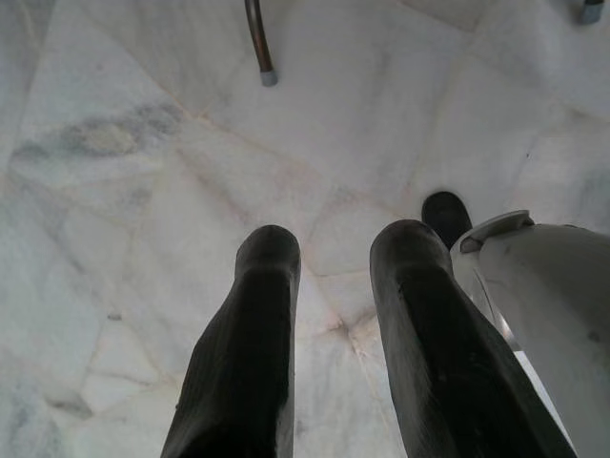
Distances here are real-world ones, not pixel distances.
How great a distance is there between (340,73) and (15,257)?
2.390ft

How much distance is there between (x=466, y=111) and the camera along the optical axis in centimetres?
56.8

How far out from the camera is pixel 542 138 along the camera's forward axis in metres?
0.553

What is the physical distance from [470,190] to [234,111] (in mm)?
392

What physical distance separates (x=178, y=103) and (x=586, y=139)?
629 millimetres

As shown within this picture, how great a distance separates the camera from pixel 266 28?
61.2 centimetres

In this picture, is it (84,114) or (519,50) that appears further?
(84,114)

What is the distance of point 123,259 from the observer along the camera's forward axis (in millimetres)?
719

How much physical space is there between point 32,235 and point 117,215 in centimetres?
20.4

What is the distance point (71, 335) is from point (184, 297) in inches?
10.82

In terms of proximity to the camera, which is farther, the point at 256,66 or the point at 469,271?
the point at 256,66

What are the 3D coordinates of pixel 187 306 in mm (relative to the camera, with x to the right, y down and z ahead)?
(-219, 142, 703)

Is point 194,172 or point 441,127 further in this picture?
point 194,172

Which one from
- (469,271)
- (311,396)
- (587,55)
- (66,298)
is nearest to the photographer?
(469,271)

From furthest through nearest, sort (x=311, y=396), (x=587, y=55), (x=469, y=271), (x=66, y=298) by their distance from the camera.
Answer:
(x=66, y=298) → (x=311, y=396) → (x=587, y=55) → (x=469, y=271)

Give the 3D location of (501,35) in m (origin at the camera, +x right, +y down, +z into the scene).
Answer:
(0.277, -0.275, 0.551)

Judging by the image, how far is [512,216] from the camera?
28.3 centimetres

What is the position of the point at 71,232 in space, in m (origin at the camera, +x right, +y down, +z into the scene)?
(-0.453, 0.008, 0.738)

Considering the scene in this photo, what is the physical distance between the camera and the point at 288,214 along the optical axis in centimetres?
63.7

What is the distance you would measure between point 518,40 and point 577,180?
0.217 meters

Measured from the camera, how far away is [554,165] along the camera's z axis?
554mm

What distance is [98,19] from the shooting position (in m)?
0.682

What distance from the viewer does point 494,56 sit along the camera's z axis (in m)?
0.555
